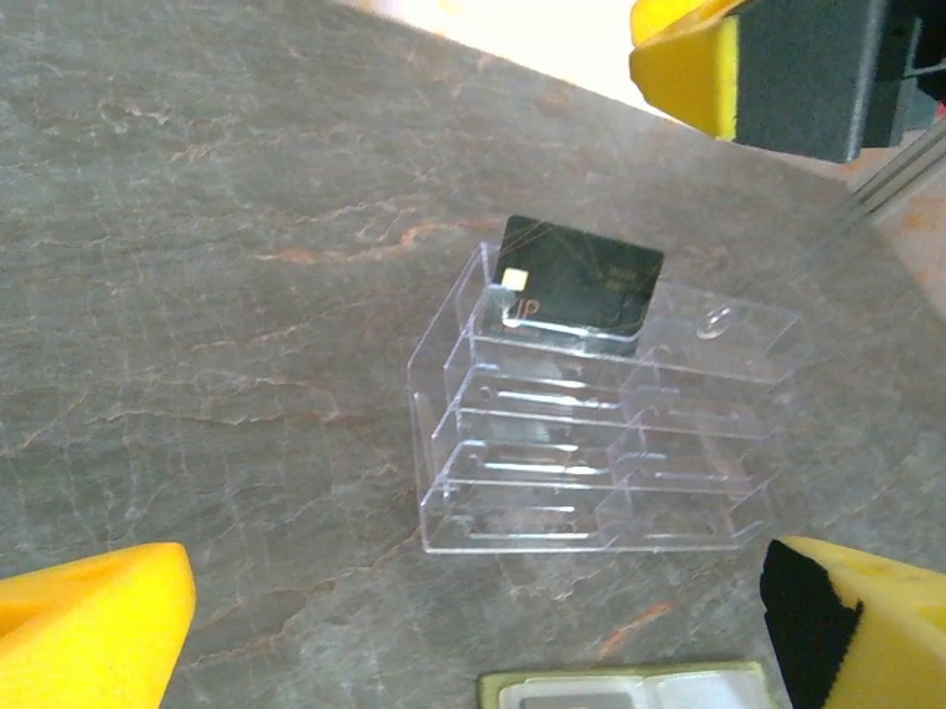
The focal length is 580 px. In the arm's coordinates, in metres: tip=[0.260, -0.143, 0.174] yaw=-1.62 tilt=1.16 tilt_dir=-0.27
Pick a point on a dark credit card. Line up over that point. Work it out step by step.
Dark credit card: at (577, 279)
Where the gripper would land: (286, 697)
Error right in the picture ≈ 0.082 m
Error up in the picture ≈ 0.158 m
Picture right, in the arm's axes = (cos(yaw), sin(yaw)) = (cos(-1.62), sin(-1.62)) = (-0.049, -0.999)
Picture up, in the arm's axes = (-sin(yaw), cos(yaw)) = (0.999, -0.049)
Move = error right × picture right + error up × picture up = 0.082 × (-0.049, -0.999) + 0.158 × (0.999, -0.049) = (0.154, -0.090) m
Target = tip + move = (0.260, -0.143) + (0.154, -0.090) = (0.414, -0.233) m
Distance to move = √(0.154² + (-0.090)²) = 0.178 m
Lined up to begin with (within 0.02 m)? 0.178 ≥ 0.02, so no
